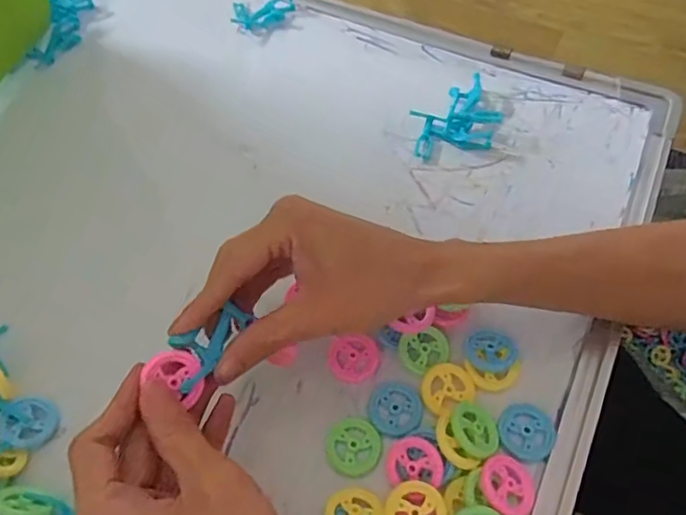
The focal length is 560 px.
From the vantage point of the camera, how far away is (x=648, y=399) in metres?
0.467

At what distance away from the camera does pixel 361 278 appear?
26.9 cm

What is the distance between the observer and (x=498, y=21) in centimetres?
132.6

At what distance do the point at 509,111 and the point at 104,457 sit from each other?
1.200 feet

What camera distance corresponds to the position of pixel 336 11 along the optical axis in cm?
50.1

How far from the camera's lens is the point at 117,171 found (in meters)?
0.482

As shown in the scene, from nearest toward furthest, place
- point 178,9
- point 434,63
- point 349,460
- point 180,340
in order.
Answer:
point 180,340, point 349,460, point 434,63, point 178,9

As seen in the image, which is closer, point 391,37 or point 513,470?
point 513,470

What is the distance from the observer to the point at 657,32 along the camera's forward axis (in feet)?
3.987

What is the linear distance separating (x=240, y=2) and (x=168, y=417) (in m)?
0.412

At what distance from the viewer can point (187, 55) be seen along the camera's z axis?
50.3 centimetres

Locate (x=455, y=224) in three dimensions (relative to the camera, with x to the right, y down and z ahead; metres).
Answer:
(0.078, -0.023, 0.384)

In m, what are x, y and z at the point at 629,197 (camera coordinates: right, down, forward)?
(0.198, -0.042, 0.385)

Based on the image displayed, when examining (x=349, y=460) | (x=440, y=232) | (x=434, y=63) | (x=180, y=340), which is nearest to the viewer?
(x=180, y=340)

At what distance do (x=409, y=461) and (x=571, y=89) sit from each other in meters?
0.321

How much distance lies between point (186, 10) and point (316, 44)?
134mm

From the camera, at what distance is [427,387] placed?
314 mm

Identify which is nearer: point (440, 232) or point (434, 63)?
point (440, 232)

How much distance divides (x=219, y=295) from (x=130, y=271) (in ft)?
0.861

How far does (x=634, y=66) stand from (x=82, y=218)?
1.216 metres

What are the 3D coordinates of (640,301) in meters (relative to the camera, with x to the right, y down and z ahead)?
(0.160, 0.024, 0.300)

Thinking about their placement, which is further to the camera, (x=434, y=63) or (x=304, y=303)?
(x=434, y=63)

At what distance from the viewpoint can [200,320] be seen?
271 mm
